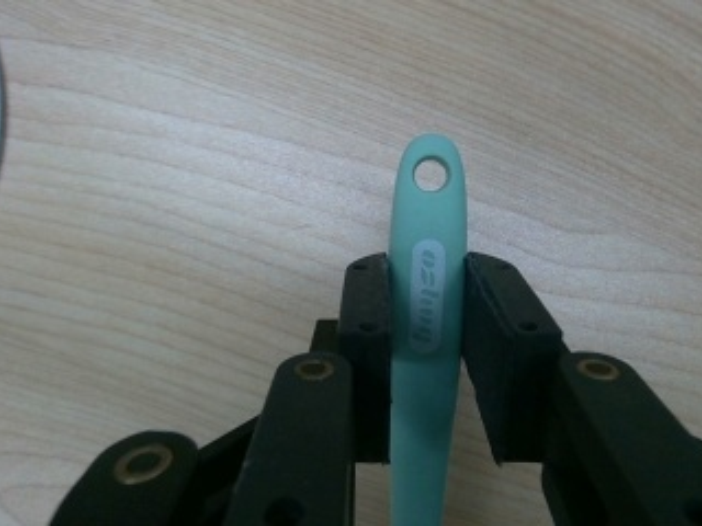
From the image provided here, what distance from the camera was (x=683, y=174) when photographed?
0.131 m

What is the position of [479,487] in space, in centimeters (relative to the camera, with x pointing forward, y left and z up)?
(13.1, -3.6, -6.3)

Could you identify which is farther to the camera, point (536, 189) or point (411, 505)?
point (536, 189)

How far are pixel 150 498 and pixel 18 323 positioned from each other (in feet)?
0.398

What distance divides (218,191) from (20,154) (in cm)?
6.1

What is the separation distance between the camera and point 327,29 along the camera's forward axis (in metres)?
0.143

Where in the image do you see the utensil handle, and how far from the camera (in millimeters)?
[426, 318], 99 millimeters

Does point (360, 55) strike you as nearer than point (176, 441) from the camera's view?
No

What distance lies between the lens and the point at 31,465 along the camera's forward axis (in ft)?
0.473

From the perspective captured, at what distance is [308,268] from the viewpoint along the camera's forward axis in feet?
0.459

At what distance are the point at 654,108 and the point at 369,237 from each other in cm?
9.2

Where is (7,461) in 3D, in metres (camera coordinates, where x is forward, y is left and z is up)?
(0.145, 0.099, -0.058)

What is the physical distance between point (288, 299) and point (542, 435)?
0.270ft

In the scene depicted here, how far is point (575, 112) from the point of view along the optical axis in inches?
5.31

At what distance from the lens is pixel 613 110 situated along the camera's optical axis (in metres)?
0.134

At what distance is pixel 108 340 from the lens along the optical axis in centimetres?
14.4

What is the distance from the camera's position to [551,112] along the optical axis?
0.135 m

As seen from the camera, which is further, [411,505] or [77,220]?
[77,220]
